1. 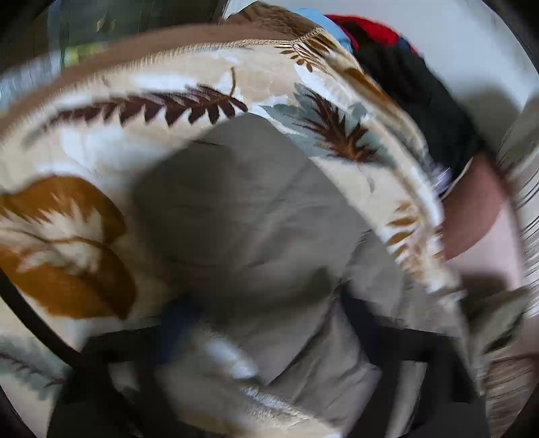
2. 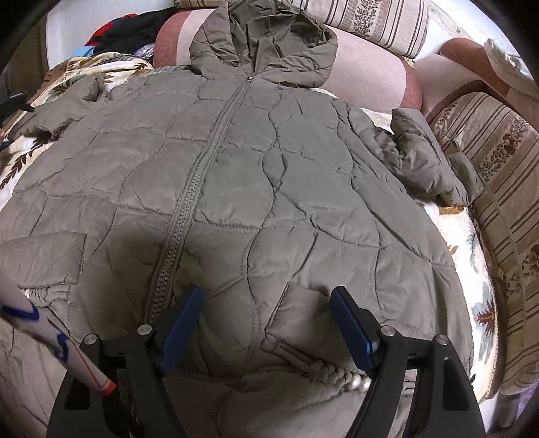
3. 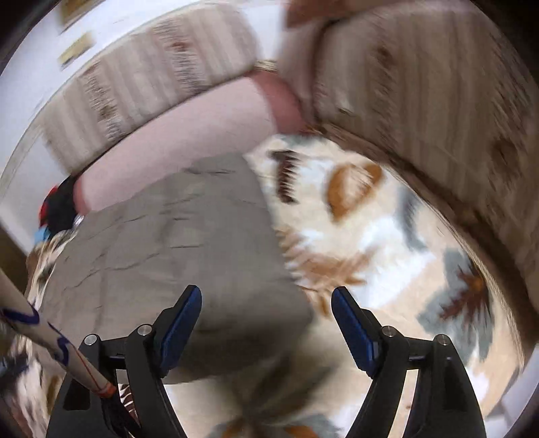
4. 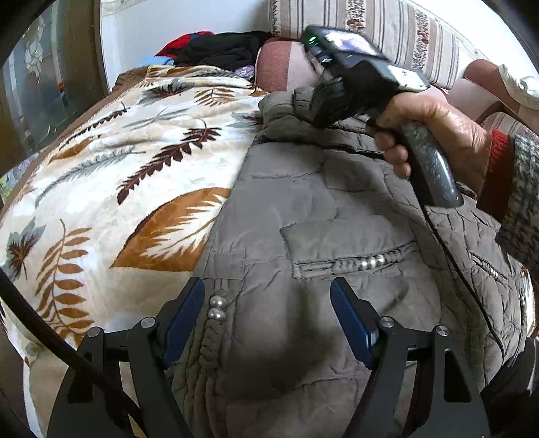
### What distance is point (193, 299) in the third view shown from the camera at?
approx. 9.7 centimetres

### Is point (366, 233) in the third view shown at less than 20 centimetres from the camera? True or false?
false

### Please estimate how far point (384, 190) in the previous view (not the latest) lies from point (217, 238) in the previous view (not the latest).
approx. 27.1 centimetres

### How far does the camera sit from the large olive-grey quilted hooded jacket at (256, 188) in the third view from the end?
approx. 15.9 centimetres

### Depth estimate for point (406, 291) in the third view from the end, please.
approx. 13.0 centimetres

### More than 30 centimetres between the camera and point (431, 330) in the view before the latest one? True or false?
false

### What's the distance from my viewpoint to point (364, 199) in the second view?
approx. 18.0 centimetres

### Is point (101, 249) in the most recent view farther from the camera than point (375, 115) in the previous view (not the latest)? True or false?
false

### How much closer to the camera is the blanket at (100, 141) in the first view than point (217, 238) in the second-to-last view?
8.8 centimetres

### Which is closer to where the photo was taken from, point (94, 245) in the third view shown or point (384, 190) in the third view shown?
point (94, 245) in the third view shown

